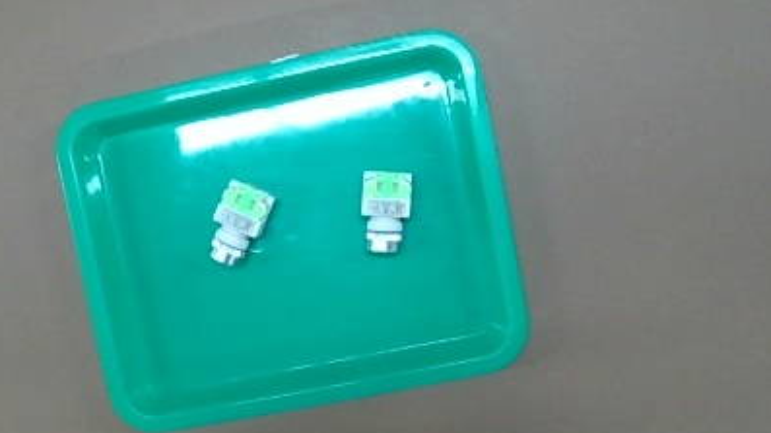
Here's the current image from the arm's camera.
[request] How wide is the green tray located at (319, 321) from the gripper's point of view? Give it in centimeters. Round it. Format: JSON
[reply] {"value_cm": 34}
